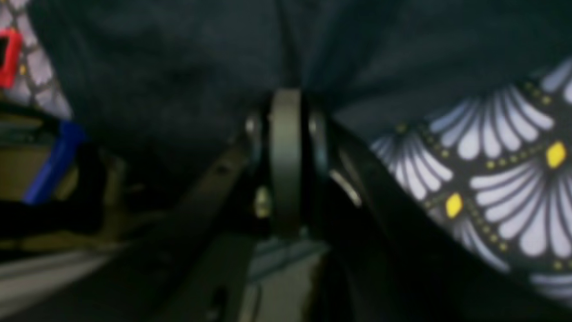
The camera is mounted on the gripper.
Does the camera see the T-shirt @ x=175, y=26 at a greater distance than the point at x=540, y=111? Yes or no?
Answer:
Yes.
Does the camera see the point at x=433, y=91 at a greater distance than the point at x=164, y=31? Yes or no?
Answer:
No.
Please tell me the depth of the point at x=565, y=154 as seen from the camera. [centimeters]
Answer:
~8.8cm.
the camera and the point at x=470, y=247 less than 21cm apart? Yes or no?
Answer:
Yes.
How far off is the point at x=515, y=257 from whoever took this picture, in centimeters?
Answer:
~9.2cm.
